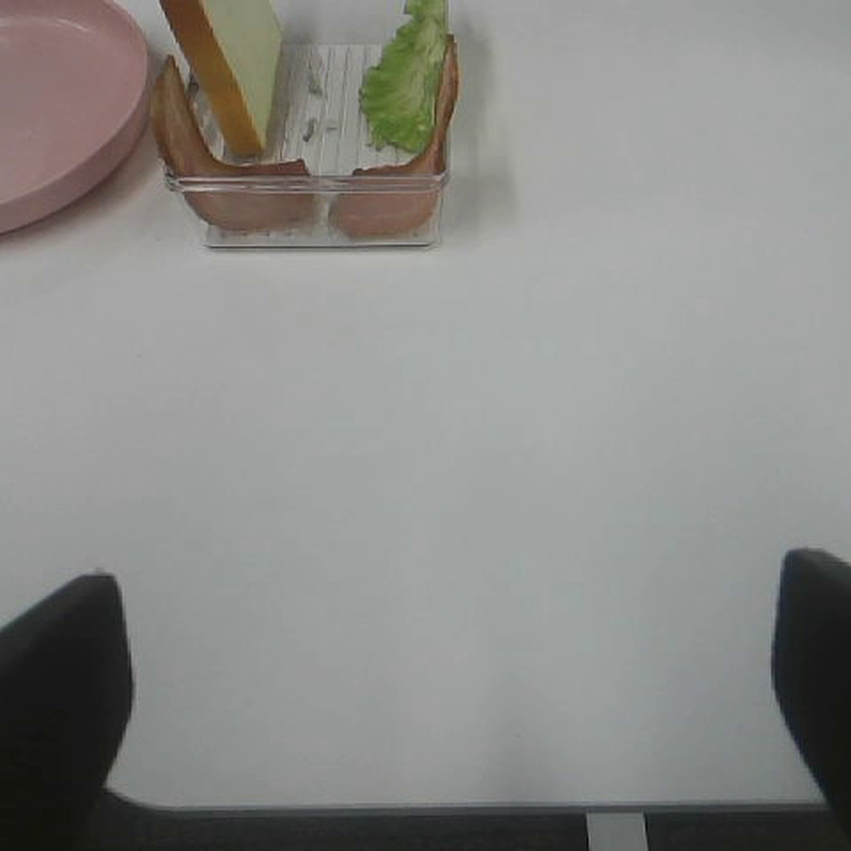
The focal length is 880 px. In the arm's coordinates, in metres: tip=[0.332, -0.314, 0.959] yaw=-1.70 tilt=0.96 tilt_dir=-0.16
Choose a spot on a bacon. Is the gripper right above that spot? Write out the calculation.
Bacon: at (254, 197)
Where the gripper would land: (393, 849)
Error right in the image ≈ -0.072 m
Error up in the image ≈ 0.269 m
Image right, in the arm's axes = (cos(yaw), sin(yaw)) = (cos(-1.70), sin(-1.70)) = (-0.129, -0.992)
Image up, in the arm's axes = (-sin(yaw), cos(yaw)) = (0.992, -0.129)
Move = error right × image right + error up × image up = -0.072 × (-0.129, -0.992) + 0.269 × (0.992, -0.129) = (0.276, 0.037) m
Goal = tip + move = (0.332, -0.314) + (0.276, 0.037) = (0.608, -0.277) m
Length of the move = √(0.276² + 0.037²) = 0.278 m
Lined up (within 0.02 m)? 0.278 ≥ 0.02, so no
